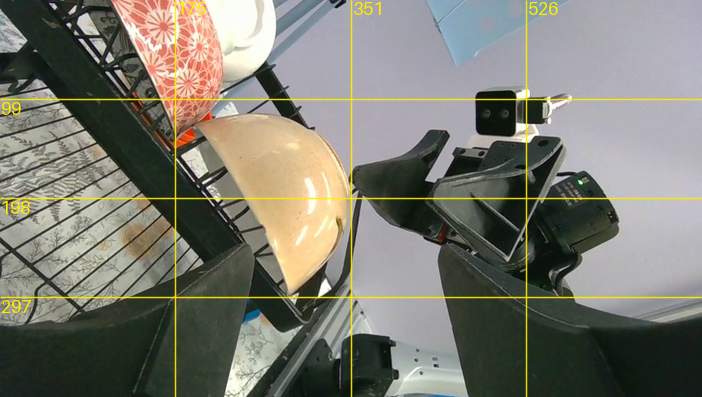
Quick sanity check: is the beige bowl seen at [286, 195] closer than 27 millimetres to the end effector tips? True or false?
False

